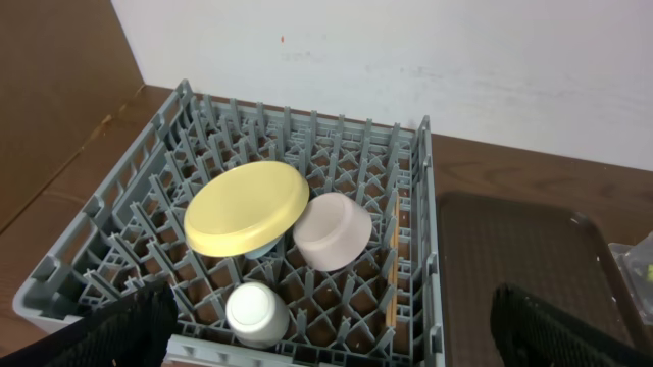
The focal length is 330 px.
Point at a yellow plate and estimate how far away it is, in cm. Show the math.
Pixel: (246, 208)
Endpoints: (187, 237), (304, 178)
Size in pixels = √((304 − 187)² + (237 − 178)²) = 131 px
True size ≈ 17.0 cm
Depth = focal length × true size / size in pixels = 330 × 17.0 / 131 = 42.8 cm
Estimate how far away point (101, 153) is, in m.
0.655
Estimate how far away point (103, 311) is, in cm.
7.6
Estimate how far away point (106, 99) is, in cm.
69.8
